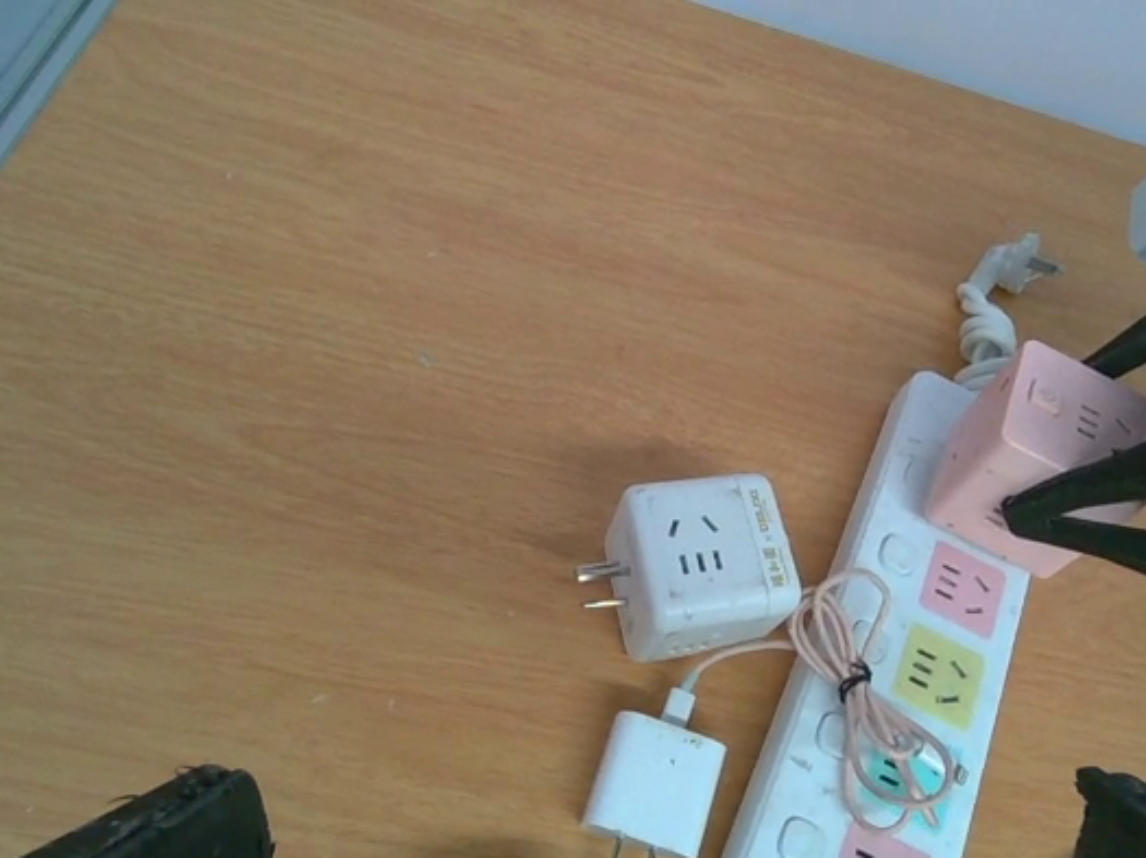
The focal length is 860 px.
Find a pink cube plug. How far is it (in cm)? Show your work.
Location: (1044, 426)
Opposite edges: (987, 548), (1090, 368)
Span in pixels = sqrt((1090 - 987)**2 + (548 - 368)**2) = 207 px
Physical span ~ 8.2 cm
Depth = focal length * physical span / span in pixels = 860 * 8.2 / 207 = 34.1 cm
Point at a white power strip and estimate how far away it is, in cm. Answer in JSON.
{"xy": [791, 843], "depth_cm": 29.9}
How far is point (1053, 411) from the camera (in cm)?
31.5
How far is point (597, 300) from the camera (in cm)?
41.7
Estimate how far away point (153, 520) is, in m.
0.327
